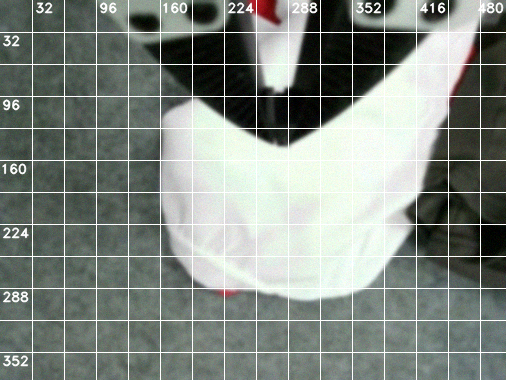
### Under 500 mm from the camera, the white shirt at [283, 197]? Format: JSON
{"value": true}

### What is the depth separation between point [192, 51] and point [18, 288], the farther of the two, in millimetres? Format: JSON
{"value_mm": 153}

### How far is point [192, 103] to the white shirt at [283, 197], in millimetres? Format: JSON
{"value_mm": 73}

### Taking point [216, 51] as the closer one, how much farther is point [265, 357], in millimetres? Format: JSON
{"value_mm": 165}

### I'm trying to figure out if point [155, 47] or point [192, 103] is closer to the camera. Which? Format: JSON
{"value": "point [155, 47]"}

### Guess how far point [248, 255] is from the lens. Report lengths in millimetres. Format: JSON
{"value_mm": 217}

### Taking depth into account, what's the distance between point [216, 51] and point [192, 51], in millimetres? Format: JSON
{"value_mm": 6}

